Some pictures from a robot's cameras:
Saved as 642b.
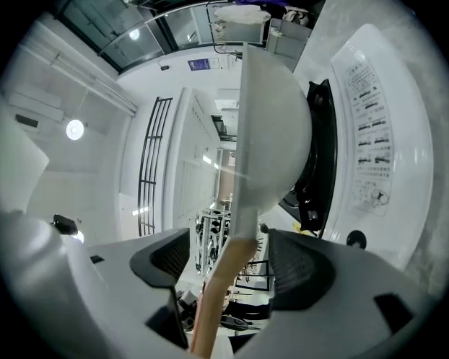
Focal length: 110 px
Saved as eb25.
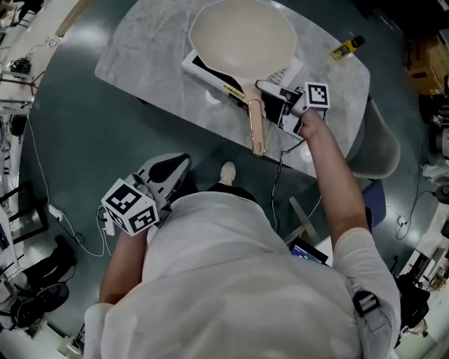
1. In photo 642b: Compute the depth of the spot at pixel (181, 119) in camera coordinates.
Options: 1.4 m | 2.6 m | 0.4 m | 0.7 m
2.6 m
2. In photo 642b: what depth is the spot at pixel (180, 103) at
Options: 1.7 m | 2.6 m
2.6 m
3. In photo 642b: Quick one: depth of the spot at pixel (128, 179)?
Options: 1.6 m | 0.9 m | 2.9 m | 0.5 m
2.9 m
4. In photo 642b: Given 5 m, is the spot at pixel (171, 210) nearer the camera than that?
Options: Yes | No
Yes
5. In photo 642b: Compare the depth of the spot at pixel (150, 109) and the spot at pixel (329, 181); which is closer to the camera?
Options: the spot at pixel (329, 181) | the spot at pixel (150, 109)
the spot at pixel (329, 181)
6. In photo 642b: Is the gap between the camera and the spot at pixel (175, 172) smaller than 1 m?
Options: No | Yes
No
